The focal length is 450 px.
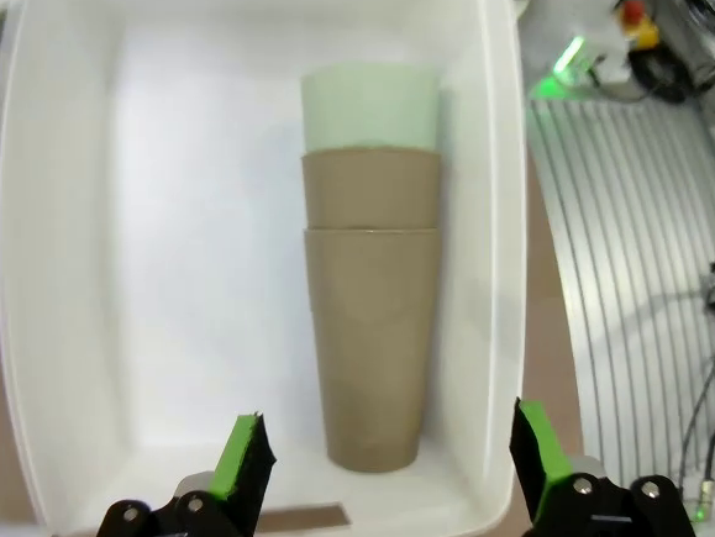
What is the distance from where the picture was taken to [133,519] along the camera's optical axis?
0.263ft

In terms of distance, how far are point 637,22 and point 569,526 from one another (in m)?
0.864

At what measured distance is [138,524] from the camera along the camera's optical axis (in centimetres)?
7.9

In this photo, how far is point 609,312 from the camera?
539 mm

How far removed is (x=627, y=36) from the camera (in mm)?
618

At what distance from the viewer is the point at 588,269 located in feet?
1.821

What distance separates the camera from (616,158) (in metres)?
0.609

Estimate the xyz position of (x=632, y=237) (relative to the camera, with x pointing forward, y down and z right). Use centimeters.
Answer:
(57.2, -4.8, 40.4)

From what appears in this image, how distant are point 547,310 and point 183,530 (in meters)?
0.378

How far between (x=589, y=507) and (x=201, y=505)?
0.087 metres

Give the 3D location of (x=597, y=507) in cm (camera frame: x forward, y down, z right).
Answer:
(8.1, 5.3, 5.5)

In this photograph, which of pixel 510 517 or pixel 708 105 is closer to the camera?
pixel 510 517

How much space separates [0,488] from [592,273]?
766 millimetres

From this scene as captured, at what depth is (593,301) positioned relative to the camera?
1.781 feet

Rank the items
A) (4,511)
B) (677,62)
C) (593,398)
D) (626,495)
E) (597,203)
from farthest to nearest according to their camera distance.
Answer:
(677,62) > (597,203) > (593,398) > (4,511) > (626,495)

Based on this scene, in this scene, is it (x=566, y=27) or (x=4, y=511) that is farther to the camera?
(x=566, y=27)

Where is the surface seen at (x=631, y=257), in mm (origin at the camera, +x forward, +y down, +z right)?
(563, -19, 395)

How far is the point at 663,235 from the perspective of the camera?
1.889ft

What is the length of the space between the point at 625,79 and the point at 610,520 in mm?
795

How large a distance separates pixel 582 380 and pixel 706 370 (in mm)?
238

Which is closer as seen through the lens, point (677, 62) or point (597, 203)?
point (597, 203)

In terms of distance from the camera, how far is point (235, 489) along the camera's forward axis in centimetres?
9.7

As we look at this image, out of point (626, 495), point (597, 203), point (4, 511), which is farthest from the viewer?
point (597, 203)
